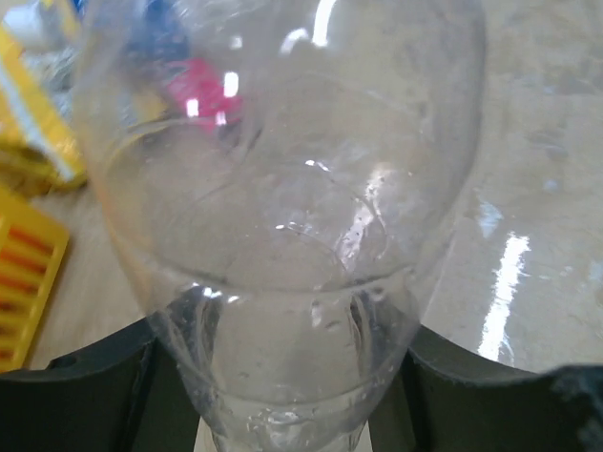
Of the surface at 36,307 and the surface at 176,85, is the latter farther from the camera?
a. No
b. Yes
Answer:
b
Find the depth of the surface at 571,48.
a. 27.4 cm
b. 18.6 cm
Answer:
a
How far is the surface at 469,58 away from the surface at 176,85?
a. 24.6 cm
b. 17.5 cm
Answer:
a
